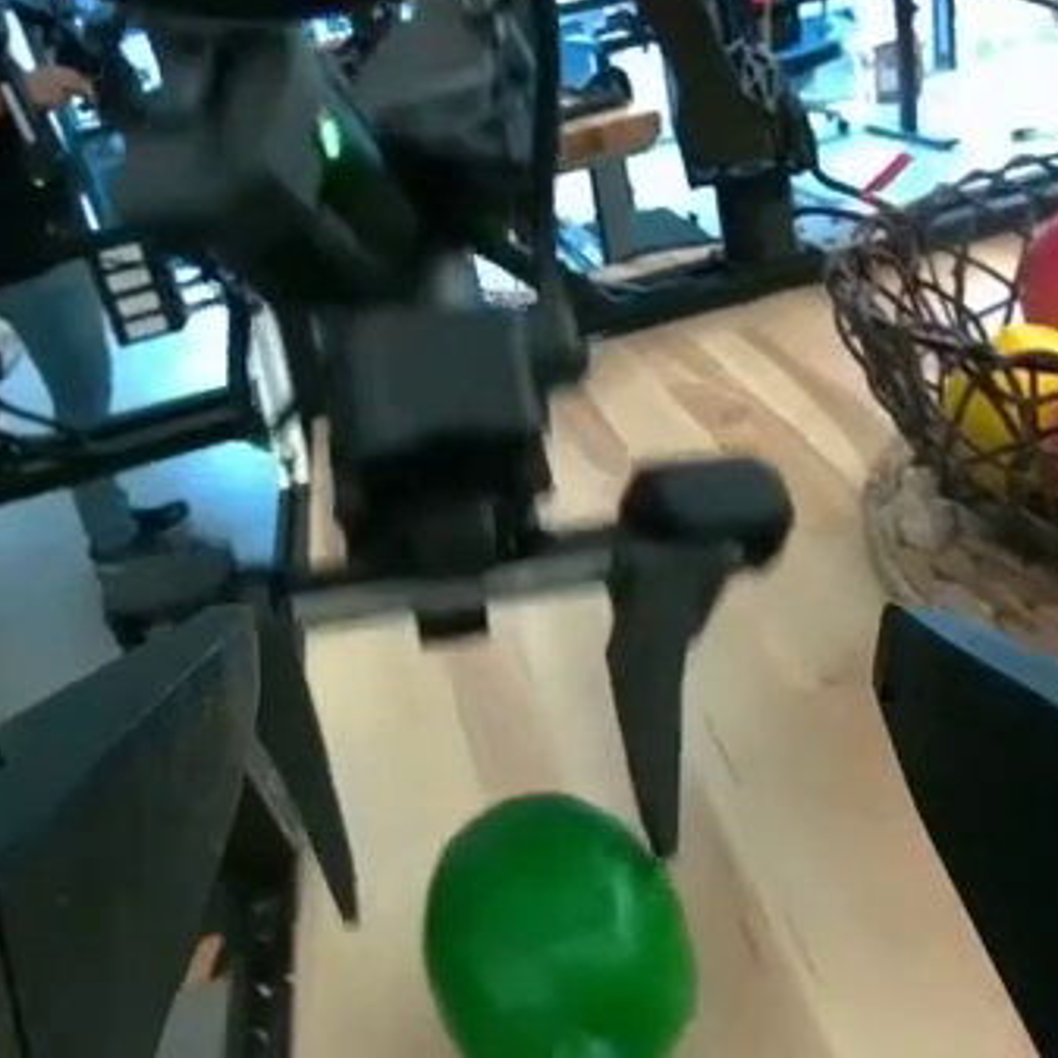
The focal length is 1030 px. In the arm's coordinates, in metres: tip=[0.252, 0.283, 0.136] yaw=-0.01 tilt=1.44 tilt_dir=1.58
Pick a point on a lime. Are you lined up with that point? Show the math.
Lime: pixel (560, 930)
Where the gripper would land if lowered straight down: below the picture
Offset right in the picture ≈ -0.018 m
Offset up in the picture ≈ 0.070 m
Picture right, in the arm's axes = (cos(yaw), sin(yaw)) = (cos(-0.01), sin(-0.01)) = (1.000, -0.010)
Picture up, in the arm's axes = (-sin(yaw), cos(yaw)) = (0.010, 1.000)
Move = offset right · picture right + offset up · picture up = -0.018 · (1.000, -0.010) + 0.070 · (0.010, 1.000) = (-0.017, 0.070) m
Goal = tip + move = (0.252, 0.283) + (-0.017, 0.070) = (0.235, 0.353) m
Length of the move = √((-0.017)² + 0.070²) = 0.072 m
Lined up (within 0.02 m)? 0.072 ≥ 0.02, so no
